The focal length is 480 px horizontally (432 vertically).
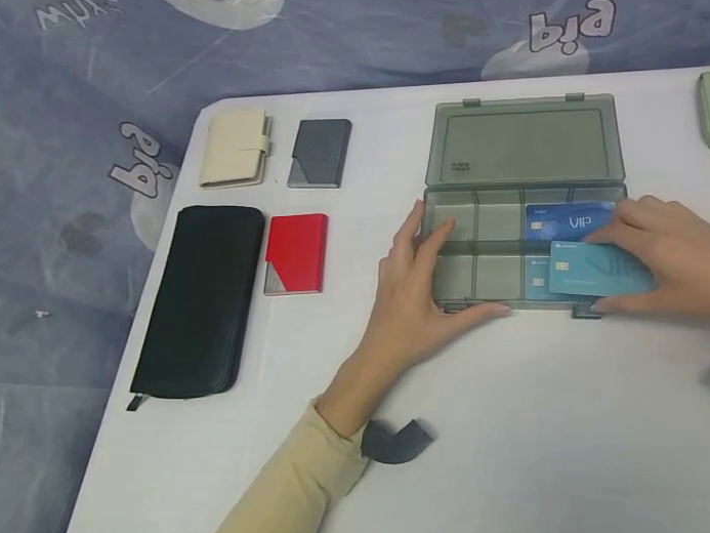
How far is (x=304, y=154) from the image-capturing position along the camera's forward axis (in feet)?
1.93

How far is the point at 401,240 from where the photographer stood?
45.6 cm

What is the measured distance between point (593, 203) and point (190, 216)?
1.479ft

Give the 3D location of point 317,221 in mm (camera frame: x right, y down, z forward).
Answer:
(-40, -56, 550)

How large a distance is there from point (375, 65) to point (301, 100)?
11.5 cm

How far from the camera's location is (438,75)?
58.7 centimetres

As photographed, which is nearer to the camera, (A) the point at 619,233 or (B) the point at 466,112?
(A) the point at 619,233

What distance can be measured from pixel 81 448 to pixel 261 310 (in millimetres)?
227

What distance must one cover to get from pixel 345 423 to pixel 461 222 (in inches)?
9.53

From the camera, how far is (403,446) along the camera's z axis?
0.42 meters

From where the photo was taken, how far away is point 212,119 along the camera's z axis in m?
0.66

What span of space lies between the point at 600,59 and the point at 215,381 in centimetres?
59.2

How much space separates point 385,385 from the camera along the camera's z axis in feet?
1.39

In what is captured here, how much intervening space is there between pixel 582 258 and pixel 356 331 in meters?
0.24

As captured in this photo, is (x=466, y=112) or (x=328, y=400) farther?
(x=466, y=112)

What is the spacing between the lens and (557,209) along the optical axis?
0.46 metres

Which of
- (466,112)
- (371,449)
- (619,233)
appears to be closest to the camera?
(619,233)

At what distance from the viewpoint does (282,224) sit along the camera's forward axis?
0.56 meters

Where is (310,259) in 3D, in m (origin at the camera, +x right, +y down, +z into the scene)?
(-0.046, -0.009, 0.536)

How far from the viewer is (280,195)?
584mm

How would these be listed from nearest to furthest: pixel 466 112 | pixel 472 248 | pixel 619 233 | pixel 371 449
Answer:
1. pixel 619 233
2. pixel 371 449
3. pixel 472 248
4. pixel 466 112

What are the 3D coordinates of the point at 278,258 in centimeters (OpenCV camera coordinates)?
(-7.9, -1.0, 54.4)
